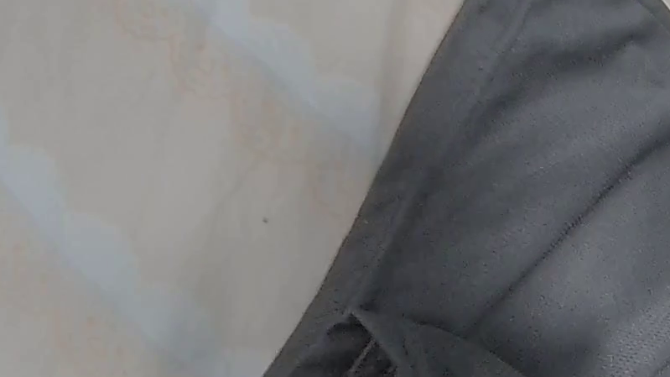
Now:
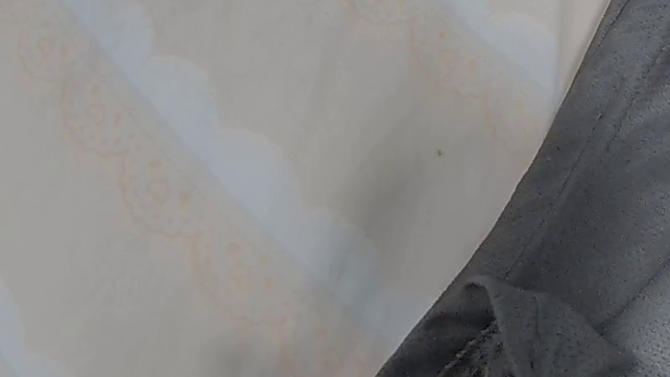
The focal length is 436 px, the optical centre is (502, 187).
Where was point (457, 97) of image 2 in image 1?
[279, 166]
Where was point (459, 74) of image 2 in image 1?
[282, 142]
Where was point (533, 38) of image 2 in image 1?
[357, 97]
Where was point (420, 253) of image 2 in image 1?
[250, 317]
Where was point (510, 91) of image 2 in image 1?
[331, 154]
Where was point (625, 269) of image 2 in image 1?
[443, 320]
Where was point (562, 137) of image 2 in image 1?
[376, 199]
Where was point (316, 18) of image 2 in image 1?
[148, 97]
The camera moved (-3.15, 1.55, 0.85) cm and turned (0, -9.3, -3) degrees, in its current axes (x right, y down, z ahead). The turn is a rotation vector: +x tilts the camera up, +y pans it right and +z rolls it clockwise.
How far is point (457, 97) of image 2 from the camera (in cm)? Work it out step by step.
In image 1: (279, 166)
Lens distortion: too large to triangulate
Estimated depth ≈ 11.7 cm
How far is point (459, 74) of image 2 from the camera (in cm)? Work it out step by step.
In image 1: (282, 142)
Lens distortion: too large to triangulate
Estimated depth ≈ 11.9 cm
